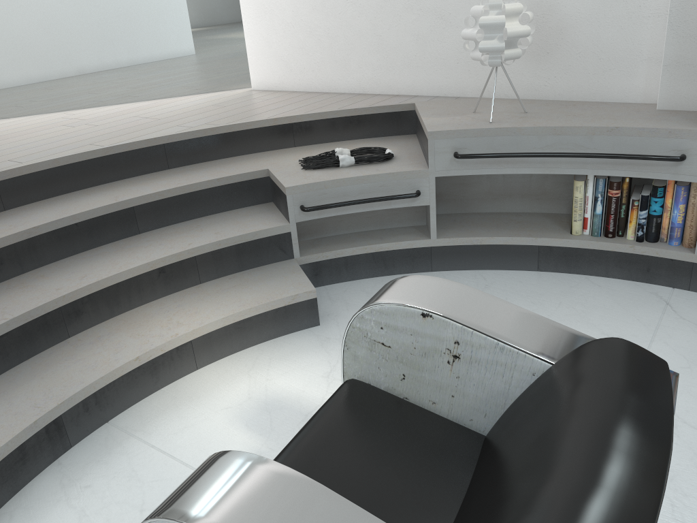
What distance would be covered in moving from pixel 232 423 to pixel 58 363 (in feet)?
2.21

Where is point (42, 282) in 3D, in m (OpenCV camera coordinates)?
(-1.20, 0.15, 2.36)

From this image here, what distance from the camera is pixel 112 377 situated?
207 centimetres

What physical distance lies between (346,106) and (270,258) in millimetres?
1092

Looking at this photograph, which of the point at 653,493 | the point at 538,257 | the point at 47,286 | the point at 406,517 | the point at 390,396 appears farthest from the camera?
the point at 538,257

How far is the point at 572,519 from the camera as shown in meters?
0.73

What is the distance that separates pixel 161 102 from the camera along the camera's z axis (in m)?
4.04

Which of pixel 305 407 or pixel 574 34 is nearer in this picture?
pixel 305 407

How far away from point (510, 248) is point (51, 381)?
199 centimetres

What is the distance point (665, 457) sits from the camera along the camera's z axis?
0.83 m

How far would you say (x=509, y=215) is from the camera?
121 inches

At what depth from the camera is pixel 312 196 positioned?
272cm

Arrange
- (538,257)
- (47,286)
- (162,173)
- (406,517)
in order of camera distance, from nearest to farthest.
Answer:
(406,517), (47,286), (538,257), (162,173)

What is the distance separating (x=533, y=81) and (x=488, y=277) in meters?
1.07

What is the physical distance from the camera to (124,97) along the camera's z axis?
14.4 ft

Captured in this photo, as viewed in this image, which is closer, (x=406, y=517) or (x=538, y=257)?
(x=406, y=517)

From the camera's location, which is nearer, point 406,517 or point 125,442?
point 406,517

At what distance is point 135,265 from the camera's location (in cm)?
244

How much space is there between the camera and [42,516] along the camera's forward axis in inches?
67.8

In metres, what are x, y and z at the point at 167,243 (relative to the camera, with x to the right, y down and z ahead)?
(-0.79, 0.00, 2.63)

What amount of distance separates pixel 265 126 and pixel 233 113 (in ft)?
1.08

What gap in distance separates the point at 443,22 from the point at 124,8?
14.6ft

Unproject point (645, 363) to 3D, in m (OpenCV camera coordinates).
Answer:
(0.50, 0.20, 1.01)
